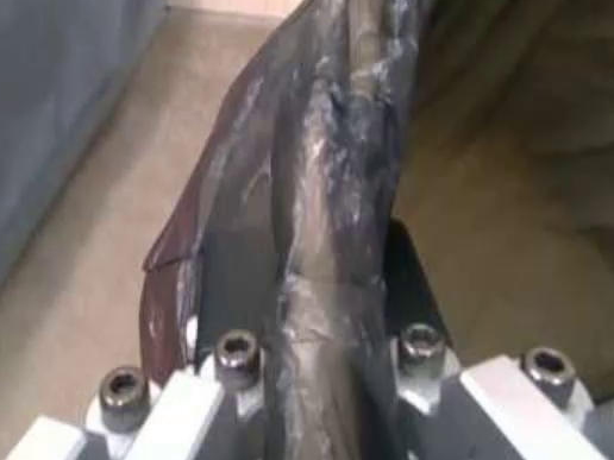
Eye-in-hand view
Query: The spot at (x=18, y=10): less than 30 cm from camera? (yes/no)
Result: no
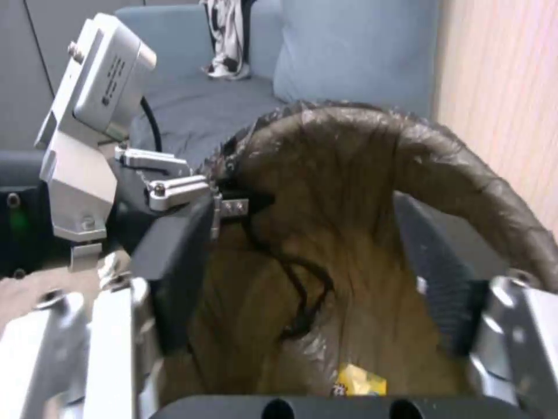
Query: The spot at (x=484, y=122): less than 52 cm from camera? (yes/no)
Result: no
